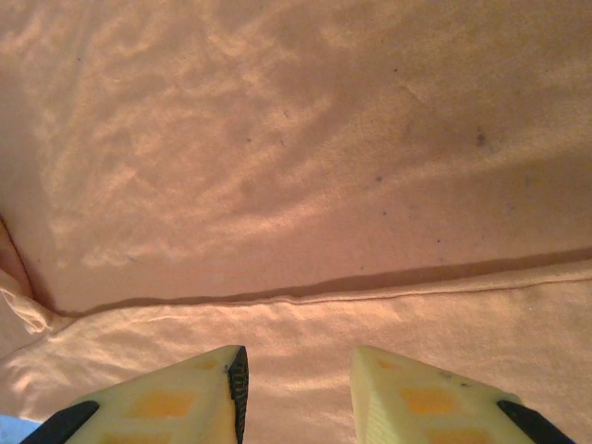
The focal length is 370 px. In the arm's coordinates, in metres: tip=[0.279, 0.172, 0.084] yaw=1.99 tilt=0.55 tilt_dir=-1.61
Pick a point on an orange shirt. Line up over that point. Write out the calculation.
Orange shirt: pixel (277, 157)
Going straight down, the gripper lands at: (379, 276)
Error right in the picture ≈ -0.049 m
Error up in the picture ≈ 0.049 m
Picture right, in the arm's axes = (cos(yaw), sin(yaw)) = (cos(1.99), sin(1.99)) = (-0.407, 0.913)
Picture up, in the arm's axes = (-sin(yaw), cos(yaw)) = (-0.913, -0.407)
Move = error right × picture right + error up × picture up = -0.049 × (-0.407, 0.913) + 0.049 × (-0.913, -0.407) = (-0.025, -0.065) m
New position = tip + move = (0.279, 0.172) + (-0.025, -0.065) = (0.254, 0.107) m
Distance to move = √((-0.025)² + (-0.065)²) = 0.070 m
Lined up to begin with (within 0.02 m)? 0.070 ≥ 0.02, so no
